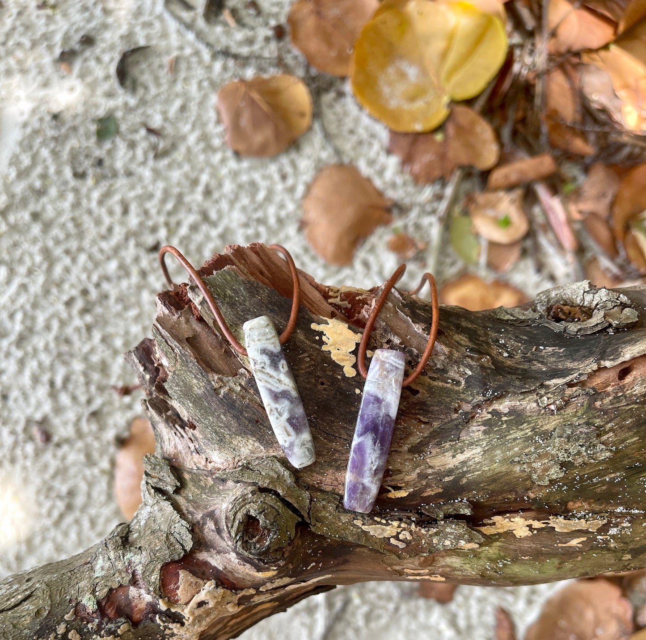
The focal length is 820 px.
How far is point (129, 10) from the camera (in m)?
0.30
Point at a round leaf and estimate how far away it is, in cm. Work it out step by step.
Location: (264, 114)
Edge pixels: (223, 124), (311, 101)
Size in the image = √((311 − 223)² + (124 − 101)²) = 91 px
True size ≈ 3.3 cm
Depth = focal length × true size / size in the image = 820 × 3.3 / 91 = 29.7 cm
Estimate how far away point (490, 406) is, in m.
0.20
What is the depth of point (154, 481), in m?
0.21
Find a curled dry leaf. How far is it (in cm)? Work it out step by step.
Location: (448, 147)
Edge pixels: (390, 152), (496, 136)
Size in the image = √((496 − 390)² + (152 − 136)²) = 107 px
True size ≈ 3.9 cm
Depth = focal length × true size / size in the image = 820 × 3.9 / 107 = 29.9 cm
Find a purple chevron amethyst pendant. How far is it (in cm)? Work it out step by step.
Location: (380, 403)
Edge pixels: (355, 510), (405, 266)
Size in the image = √((405 − 355)² + (510 − 266)²) = 249 px
True size ≈ 6.1 cm
Depth = focal length × true size / size in the image = 820 × 6.1 / 249 = 20.1 cm
